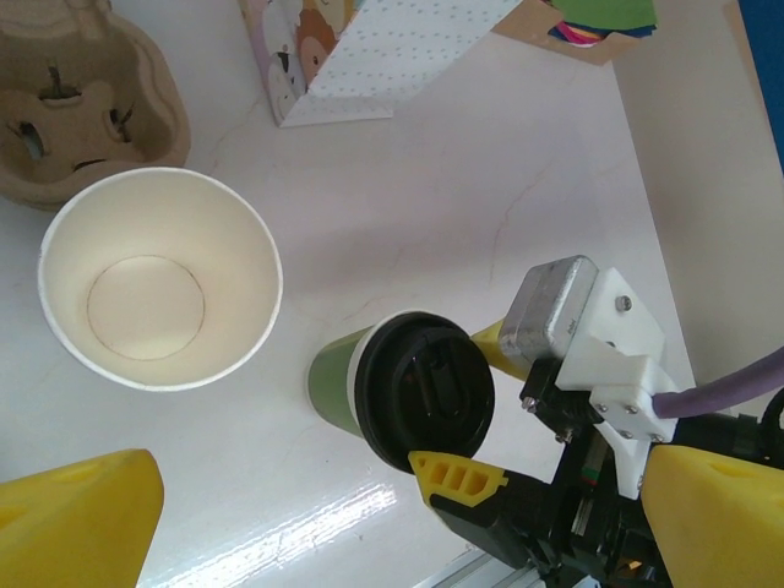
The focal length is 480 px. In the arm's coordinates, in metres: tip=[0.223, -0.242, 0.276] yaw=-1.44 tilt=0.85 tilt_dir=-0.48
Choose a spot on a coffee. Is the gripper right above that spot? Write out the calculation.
Coffee: pixel (410, 392)
Where the gripper would land: (181, 423)
Offset right in the image ≈ 0.089 m
Offset up in the image ≈ 0.018 m
Image right, in the arm's axes = (cos(yaw), sin(yaw)) = (cos(-1.44), sin(-1.44)) = (0.130, -0.991)
Image up, in the arm's axes = (-sin(yaw), cos(yaw)) = (0.991, 0.130)
Move = offset right × image right + offset up × image up = 0.089 × (0.130, -0.991) + 0.018 × (0.991, 0.130) = (0.029, -0.086) m
New position = tip + move = (0.223, -0.242) + (0.029, -0.086) = (0.252, -0.328) m
Length of the move = √(0.029² + (-0.086)²) = 0.091 m
Lined up (within 0.02 m)? 0.091 ≥ 0.02, so no
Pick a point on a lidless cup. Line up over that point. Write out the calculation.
Lidless cup: pixel (161, 276)
Where the gripper would land: (181, 423)
Offset right in the image ≈ -0.024 m
Offset up in the image ≈ 0.085 m
Image right, in the arm's axes = (cos(yaw), sin(yaw)) = (cos(-1.44), sin(-1.44)) = (0.130, -0.991)
Image up, in the arm's axes = (-sin(yaw), cos(yaw)) = (0.991, 0.130)
Move = offset right × image right + offset up × image up = -0.024 × (0.130, -0.991) + 0.085 × (0.991, 0.130) = (0.081, 0.035) m
New position = tip + move = (0.223, -0.242) + (0.081, 0.035) = (0.304, -0.207) m
Length of the move = √(0.081² + 0.035²) = 0.088 m
Lined up before moving (within 0.02 m)? 0.088 ≥ 0.02, so no
